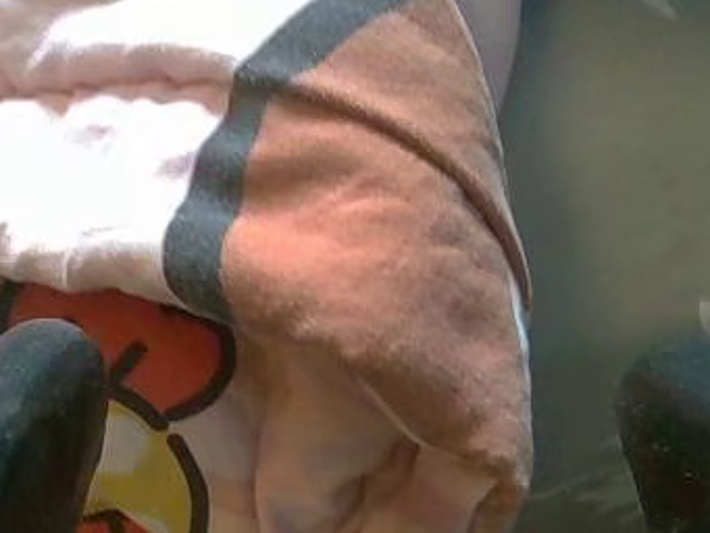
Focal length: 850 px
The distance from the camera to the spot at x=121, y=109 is 15.8 cm.
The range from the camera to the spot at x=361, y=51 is 14.8 cm.
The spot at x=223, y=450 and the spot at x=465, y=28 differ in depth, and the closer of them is the spot at x=465, y=28.
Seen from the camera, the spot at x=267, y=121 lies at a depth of 14.3 cm.
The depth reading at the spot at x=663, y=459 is 9.1 cm.
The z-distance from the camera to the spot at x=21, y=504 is 6.9 cm.
